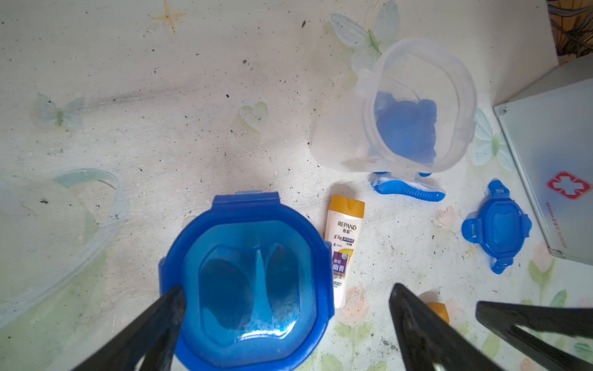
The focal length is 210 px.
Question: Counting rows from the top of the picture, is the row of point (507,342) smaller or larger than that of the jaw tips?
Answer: larger

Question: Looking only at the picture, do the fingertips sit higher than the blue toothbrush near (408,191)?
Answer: no

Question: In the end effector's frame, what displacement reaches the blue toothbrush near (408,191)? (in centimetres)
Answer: 15.9 cm to the right, then 5.1 cm down, then 18.1 cm forward

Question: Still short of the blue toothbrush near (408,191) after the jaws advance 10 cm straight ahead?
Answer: yes

